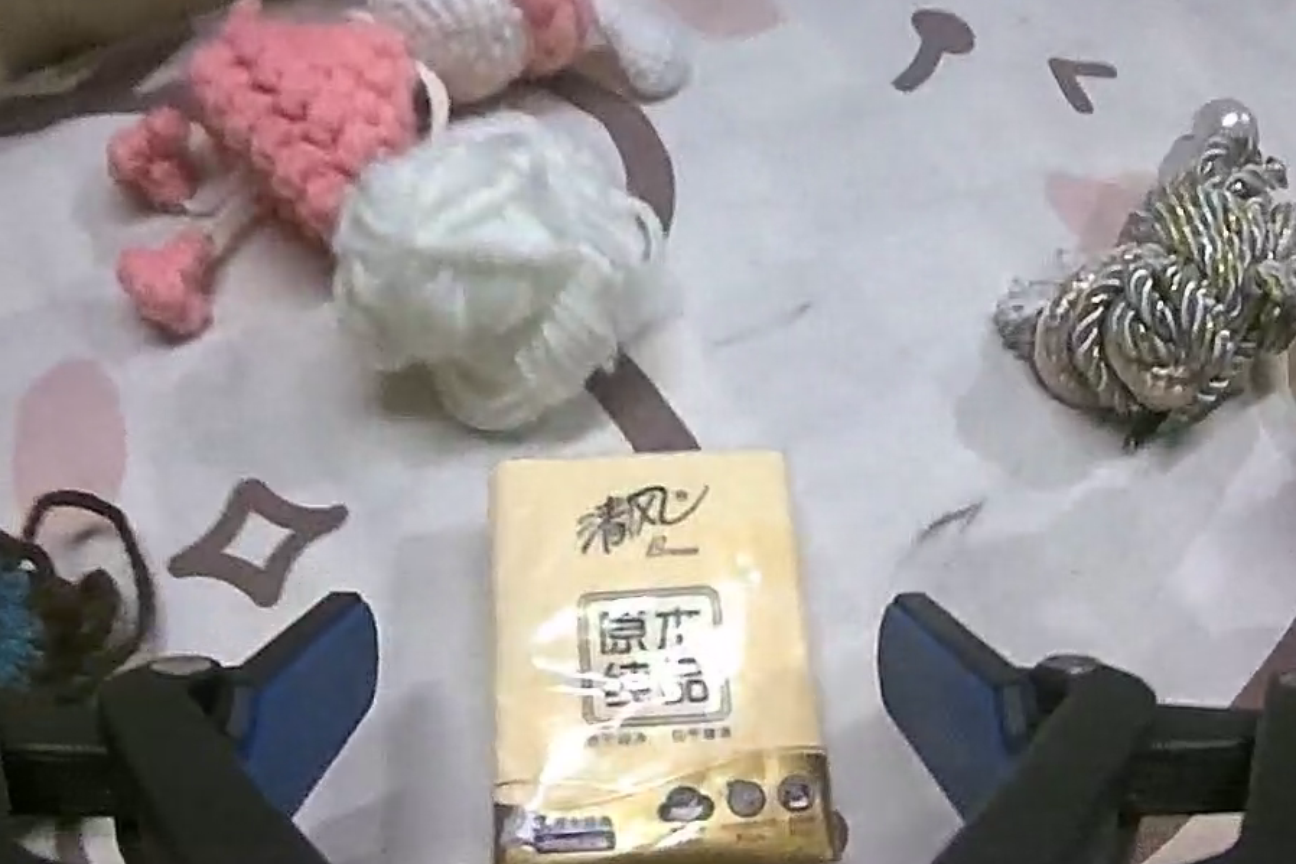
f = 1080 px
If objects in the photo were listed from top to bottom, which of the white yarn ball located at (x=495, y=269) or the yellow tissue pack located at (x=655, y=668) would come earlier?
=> The white yarn ball.
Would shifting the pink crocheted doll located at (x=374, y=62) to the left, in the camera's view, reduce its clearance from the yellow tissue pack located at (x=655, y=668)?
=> No.
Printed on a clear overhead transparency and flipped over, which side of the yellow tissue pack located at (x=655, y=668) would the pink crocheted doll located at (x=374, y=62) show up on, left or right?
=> Right.
